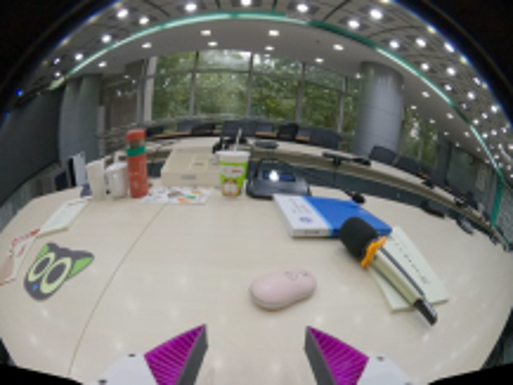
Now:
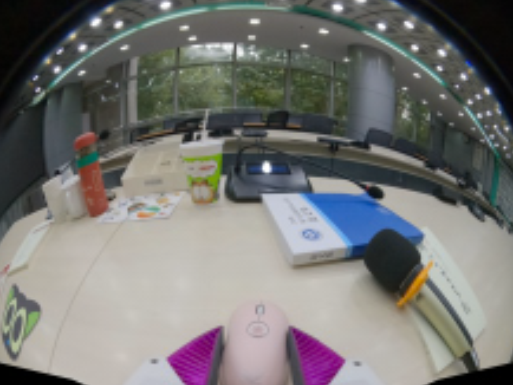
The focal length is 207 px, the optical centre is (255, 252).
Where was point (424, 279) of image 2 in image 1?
[377, 247]
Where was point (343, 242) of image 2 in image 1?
[327, 226]
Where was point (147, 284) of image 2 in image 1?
[196, 240]
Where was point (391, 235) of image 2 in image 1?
[357, 220]
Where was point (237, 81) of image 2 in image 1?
[251, 89]
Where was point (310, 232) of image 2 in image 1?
[305, 218]
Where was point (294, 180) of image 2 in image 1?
[297, 186]
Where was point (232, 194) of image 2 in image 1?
[251, 192]
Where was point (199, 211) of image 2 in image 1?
[227, 201]
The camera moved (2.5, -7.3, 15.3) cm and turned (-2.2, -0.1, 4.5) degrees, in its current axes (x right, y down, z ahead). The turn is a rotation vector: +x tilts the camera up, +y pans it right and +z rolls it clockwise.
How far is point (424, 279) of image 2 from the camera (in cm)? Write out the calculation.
Same point in image 1: (377, 247)
Lens distortion: too large to triangulate
Depth by eye ≈ 18.0 cm
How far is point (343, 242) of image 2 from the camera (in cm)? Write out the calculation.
Same point in image 1: (327, 226)
Lens distortion: too large to triangulate
Depth by eye ≈ 28.5 cm
